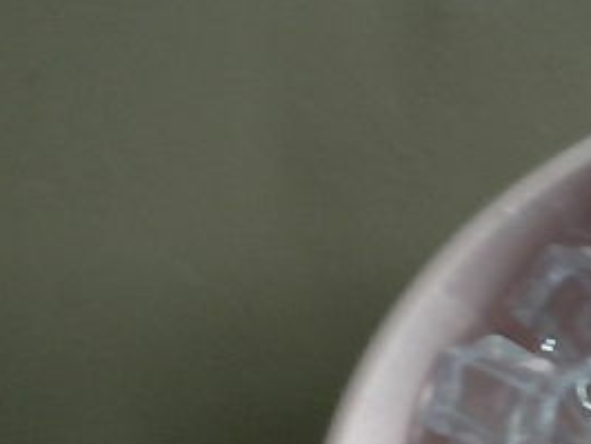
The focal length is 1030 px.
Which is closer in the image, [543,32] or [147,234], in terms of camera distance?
[543,32]

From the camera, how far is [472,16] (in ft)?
0.90

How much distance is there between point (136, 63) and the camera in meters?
0.30

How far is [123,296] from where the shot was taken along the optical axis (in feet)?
0.99

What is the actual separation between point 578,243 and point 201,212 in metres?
0.11

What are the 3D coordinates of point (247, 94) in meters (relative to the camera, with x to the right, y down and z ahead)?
(-0.012, -0.035, 0.290)

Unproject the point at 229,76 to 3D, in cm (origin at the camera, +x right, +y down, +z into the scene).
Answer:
(-1.7, -3.9, 29.1)

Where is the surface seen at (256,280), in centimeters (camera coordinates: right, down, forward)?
(-1.1, 1.7, 29.2)

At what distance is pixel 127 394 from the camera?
0.30m

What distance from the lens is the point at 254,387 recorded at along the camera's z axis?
0.963 feet

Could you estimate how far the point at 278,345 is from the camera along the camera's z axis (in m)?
0.29

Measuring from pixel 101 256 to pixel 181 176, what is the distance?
3.3 cm

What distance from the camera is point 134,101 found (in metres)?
0.30

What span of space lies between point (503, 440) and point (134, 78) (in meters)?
0.15

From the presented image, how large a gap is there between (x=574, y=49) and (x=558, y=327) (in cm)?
8.3

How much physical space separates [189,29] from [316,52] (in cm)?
3.6

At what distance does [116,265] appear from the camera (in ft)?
0.99

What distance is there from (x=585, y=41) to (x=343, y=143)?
7.0 centimetres

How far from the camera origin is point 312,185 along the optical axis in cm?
28.7
